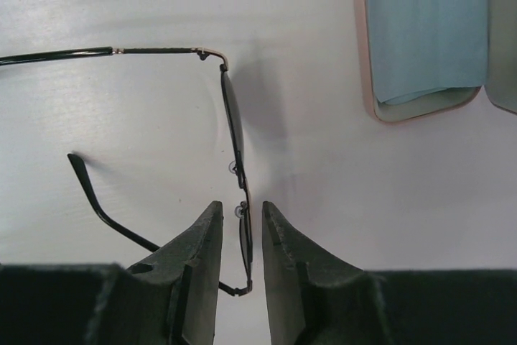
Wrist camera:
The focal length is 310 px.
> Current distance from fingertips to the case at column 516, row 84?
153 mm
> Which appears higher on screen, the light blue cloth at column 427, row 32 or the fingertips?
the light blue cloth at column 427, row 32
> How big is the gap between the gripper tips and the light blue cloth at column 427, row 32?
148 mm
